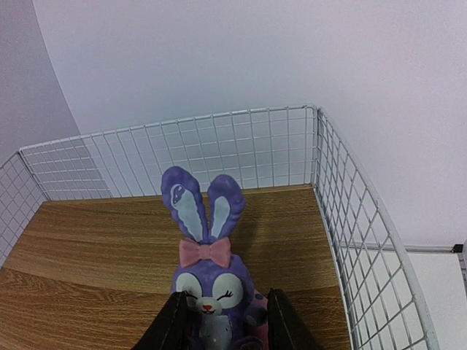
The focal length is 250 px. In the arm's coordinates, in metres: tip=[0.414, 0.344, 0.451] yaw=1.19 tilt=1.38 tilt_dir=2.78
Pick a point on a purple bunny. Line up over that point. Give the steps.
Purple bunny: at (208, 270)
Spot straight below the gripper: (226, 303)
Gap right in the picture ≈ -0.006 m
Gap up in the picture ≈ 0.012 m
Picture right, in the arm's axes = (cos(yaw), sin(yaw)) = (cos(1.19), sin(1.19)) = (0.372, 0.928)
Picture up, in the arm's axes = (-sin(yaw), cos(yaw)) = (-0.928, 0.372)
Move = gap right * picture right + gap up * picture up = -0.006 * (0.372, 0.928) + 0.012 * (-0.928, 0.372) = (-0.013, -0.001) m
New position = tip + move = (0.414, 0.344) + (-0.013, -0.001) = (0.401, 0.343) m
Length of the move = sqrt((-0.013)^2 + (-0.001)^2) = 0.013 m
Lined up to begin with (within 0.02 m)? 0.013 < 0.02, so yes
